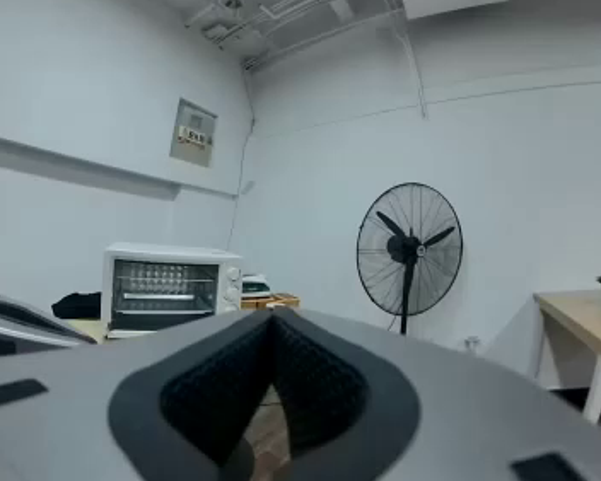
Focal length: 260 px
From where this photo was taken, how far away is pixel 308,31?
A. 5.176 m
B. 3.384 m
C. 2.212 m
C. 2.212 m
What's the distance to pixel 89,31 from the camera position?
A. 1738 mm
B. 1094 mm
B. 1094 mm
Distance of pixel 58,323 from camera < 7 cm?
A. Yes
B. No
B. No
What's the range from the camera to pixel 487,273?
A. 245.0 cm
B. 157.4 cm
B. 157.4 cm
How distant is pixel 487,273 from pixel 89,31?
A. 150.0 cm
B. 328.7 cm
B. 328.7 cm
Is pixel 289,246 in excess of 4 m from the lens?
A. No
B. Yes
A. No
